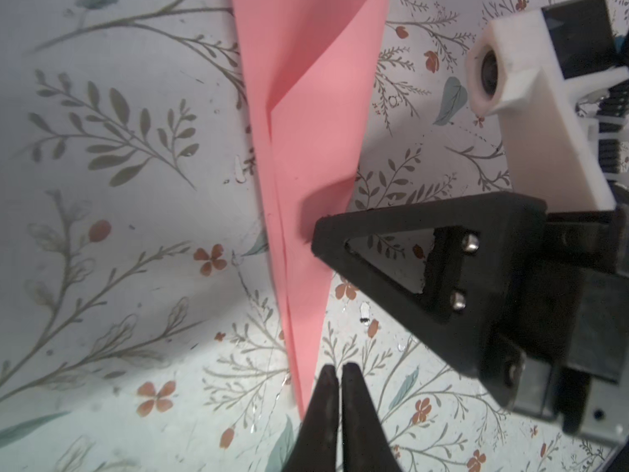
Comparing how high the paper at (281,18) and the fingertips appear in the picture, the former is higher.
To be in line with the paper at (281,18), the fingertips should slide 2.5 centimeters left.
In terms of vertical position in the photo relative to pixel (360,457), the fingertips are further up.
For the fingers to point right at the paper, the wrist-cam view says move up.
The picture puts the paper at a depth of 12.4 centimeters.
